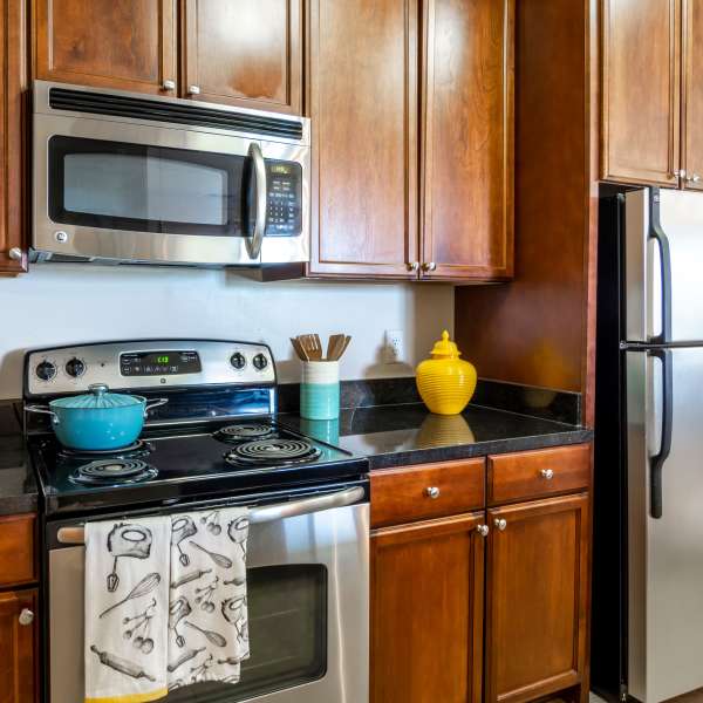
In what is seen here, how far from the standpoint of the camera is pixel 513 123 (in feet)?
7.48

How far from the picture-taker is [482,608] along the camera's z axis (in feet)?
6.11

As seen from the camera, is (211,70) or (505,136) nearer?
(211,70)

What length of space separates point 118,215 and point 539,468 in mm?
1332

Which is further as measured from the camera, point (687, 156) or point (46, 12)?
point (687, 156)

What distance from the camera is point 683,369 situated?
204 centimetres

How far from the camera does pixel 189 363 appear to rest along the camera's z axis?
2041 millimetres

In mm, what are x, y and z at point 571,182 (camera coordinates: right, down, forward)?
(682, -525, 2094)

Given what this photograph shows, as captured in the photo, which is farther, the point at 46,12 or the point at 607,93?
the point at 607,93

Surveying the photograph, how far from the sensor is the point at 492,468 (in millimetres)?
1854

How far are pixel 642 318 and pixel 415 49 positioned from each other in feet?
3.53

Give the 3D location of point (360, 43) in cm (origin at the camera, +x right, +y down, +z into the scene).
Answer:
(3, -92, 202)

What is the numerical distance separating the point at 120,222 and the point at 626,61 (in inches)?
62.3

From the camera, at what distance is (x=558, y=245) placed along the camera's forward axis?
2.14 meters

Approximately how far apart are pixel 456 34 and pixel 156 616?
1897mm

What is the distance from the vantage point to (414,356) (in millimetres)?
2523

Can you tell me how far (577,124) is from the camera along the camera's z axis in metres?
2.07

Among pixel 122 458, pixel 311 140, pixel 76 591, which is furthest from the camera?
pixel 311 140

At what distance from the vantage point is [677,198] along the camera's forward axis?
2.04 m

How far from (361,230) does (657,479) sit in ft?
3.81

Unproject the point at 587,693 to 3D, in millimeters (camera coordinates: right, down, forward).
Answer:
(729, 1054, 2082)

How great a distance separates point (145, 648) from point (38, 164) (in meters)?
1.11

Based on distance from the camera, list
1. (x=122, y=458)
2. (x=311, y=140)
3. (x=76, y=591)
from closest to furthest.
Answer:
(x=76, y=591)
(x=122, y=458)
(x=311, y=140)
